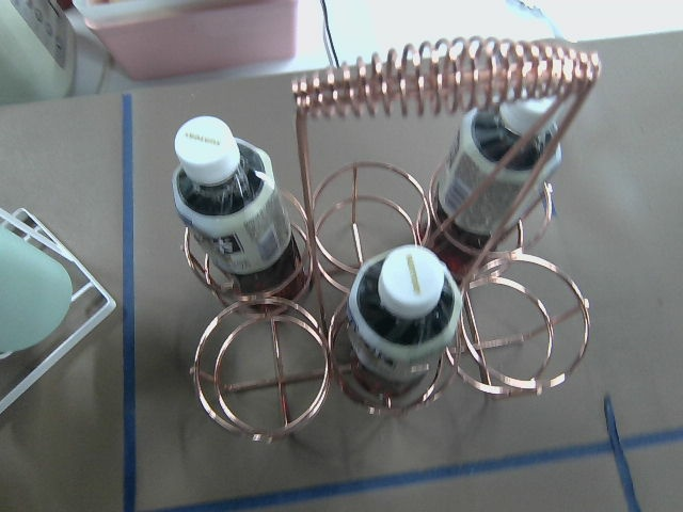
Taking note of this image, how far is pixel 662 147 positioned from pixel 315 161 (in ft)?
1.156

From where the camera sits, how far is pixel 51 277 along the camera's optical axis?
34.9 cm

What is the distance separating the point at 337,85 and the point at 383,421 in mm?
330

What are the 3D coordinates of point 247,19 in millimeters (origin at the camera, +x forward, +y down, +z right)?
(567, -274, -108)

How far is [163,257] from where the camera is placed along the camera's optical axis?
1.503 ft

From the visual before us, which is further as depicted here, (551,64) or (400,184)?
(400,184)

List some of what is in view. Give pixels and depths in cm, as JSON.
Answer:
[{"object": "rack", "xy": [448, 72], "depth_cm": 14.0}]

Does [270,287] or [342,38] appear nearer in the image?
[270,287]

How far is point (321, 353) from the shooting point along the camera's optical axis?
433 millimetres

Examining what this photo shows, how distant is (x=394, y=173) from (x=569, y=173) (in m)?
0.174

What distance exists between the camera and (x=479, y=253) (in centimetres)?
38.8

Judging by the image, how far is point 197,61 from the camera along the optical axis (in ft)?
2.020

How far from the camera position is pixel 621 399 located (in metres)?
0.424

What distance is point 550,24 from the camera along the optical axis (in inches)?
26.73

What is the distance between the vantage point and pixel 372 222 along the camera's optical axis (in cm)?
47.3

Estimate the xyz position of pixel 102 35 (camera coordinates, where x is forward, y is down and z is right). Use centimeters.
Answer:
(54.6, -24.6, -26.3)

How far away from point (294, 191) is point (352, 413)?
21.3cm

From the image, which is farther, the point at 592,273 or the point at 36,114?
the point at 36,114
